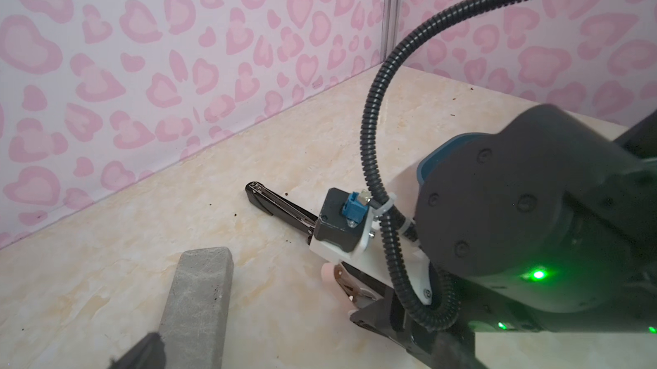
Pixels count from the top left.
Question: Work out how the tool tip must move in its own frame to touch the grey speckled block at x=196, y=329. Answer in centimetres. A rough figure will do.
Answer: 10 cm left, 17 cm down and 14 cm forward

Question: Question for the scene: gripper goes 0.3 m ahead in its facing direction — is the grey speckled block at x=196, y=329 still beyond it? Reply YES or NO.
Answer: NO

